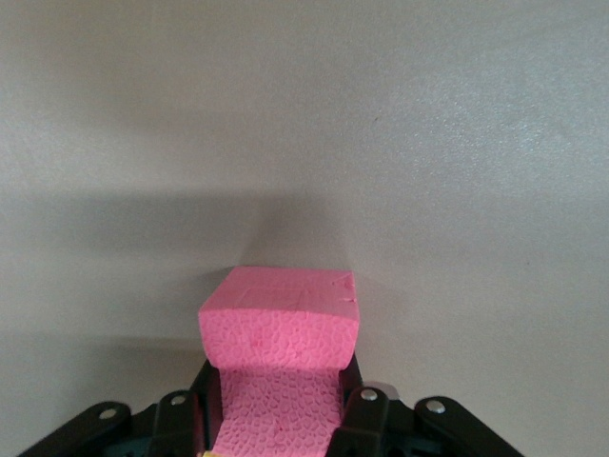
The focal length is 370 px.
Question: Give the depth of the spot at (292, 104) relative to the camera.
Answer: 17.5cm

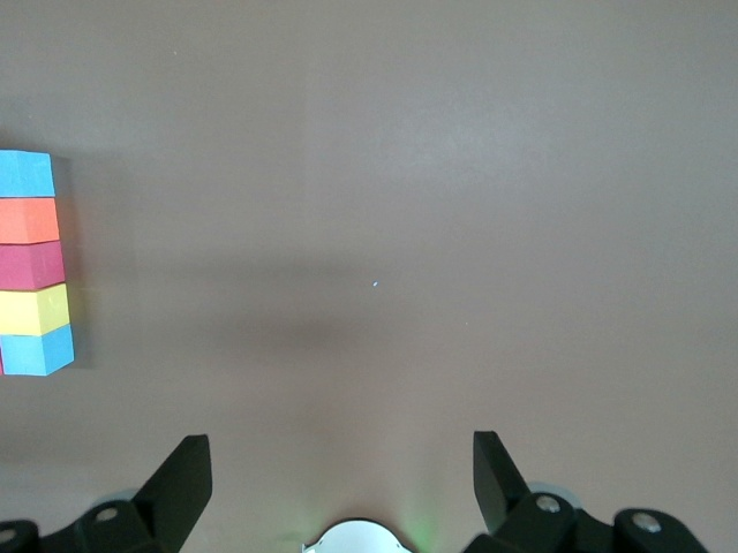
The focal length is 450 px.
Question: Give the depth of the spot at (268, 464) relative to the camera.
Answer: 71.1cm

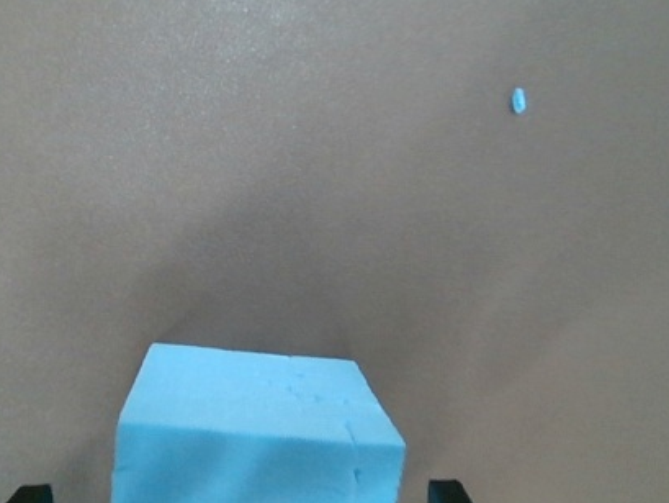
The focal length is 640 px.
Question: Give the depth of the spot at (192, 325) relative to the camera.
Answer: 18.2cm

